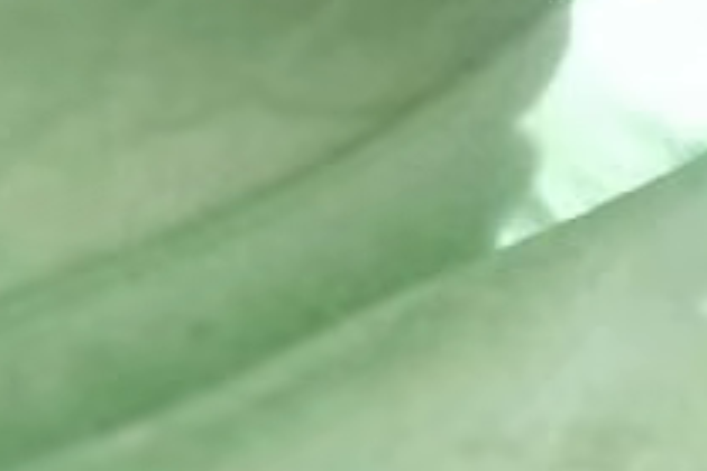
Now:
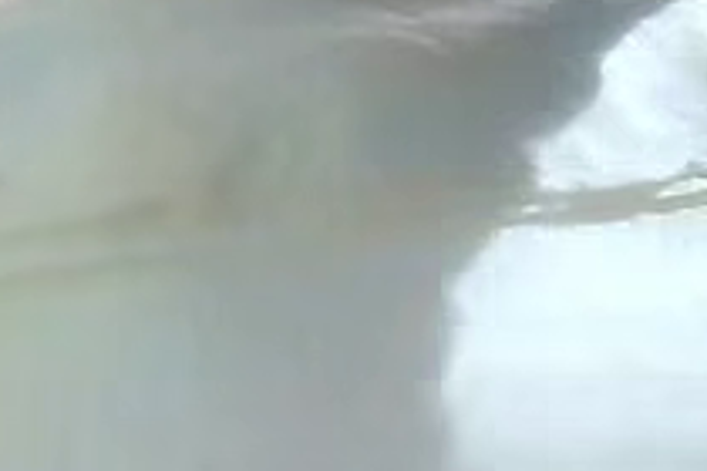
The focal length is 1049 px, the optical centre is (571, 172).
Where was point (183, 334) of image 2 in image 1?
out of view
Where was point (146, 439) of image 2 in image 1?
out of view
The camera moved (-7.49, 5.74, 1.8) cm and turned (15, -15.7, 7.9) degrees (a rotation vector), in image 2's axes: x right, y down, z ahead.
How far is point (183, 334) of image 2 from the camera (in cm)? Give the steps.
In image 1: out of view, so can't triangulate
Depth ≈ 9.0 cm
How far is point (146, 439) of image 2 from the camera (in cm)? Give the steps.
In image 1: out of view, so can't triangulate
Depth ≈ 8.8 cm
